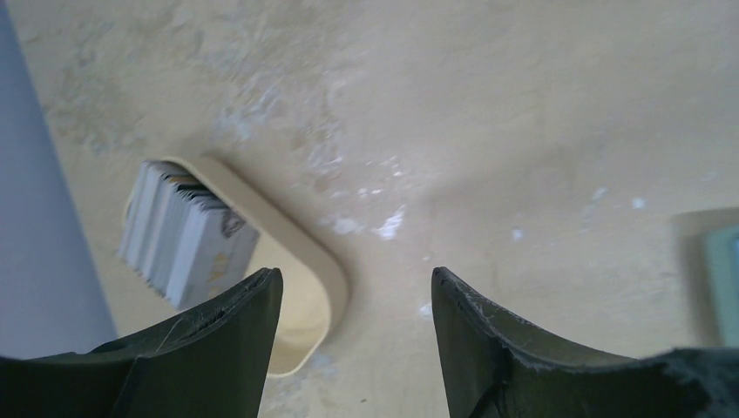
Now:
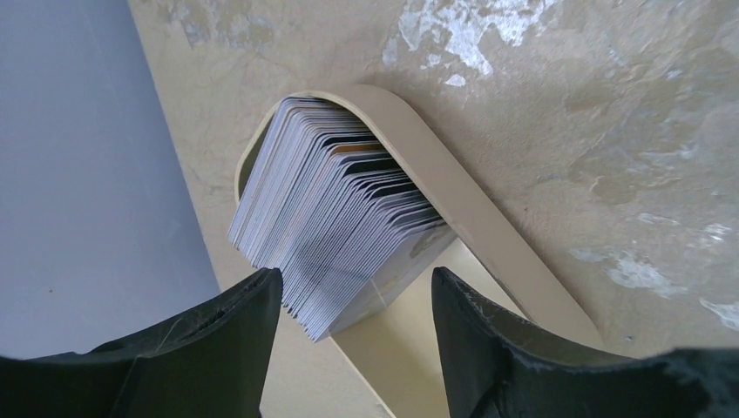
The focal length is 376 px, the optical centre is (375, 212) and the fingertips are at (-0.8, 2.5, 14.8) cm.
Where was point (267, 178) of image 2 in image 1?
[138, 206]
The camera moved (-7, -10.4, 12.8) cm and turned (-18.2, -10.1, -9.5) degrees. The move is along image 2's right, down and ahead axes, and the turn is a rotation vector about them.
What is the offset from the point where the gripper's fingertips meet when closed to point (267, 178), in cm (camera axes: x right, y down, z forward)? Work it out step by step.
In image 1: (138, 206)
Lens distortion: small
With the camera's turn undone = (138, 206) rotated by (18.2, 10.1, 9.5) degrees = (223, 54)
Disparity in y = 54 - 178 = -124 px
Pixels from centre = 54 - 212 = -158 px
Depth = (focal length · move down - pixels from centre · move ahead) / disparity = (376 · (-10.4) - (-158) · 12.8) / (-124) = (-3910.4 - (-2022.4)) / (-124) = -1888 / (-124) = 15.2 cm
Right of the camera = (x - centre x) · depth / focal length = (267 - 375) · 15.2 / 376 = -4.4 cm
Down from the camera = (y - centre y) · depth / focal length = (178 - 212) · 15.2 / 376 = -1.4 cm
From the fingertips = (right, down, depth) - fingertips = (-4.4, -1.4, 15.2) - (-0.8, 2.5, 14.8) = (-3.6, -3.9, 0.4) cm
Between the fingers? no
